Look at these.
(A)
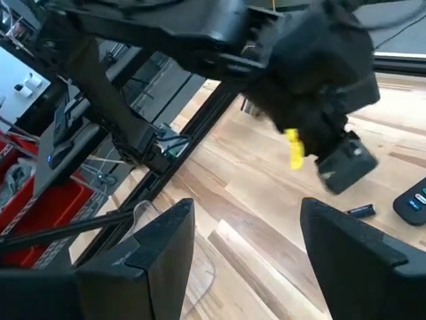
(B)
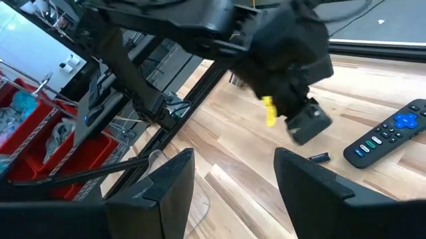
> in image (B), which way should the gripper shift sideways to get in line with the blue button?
right
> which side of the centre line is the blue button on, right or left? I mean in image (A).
right
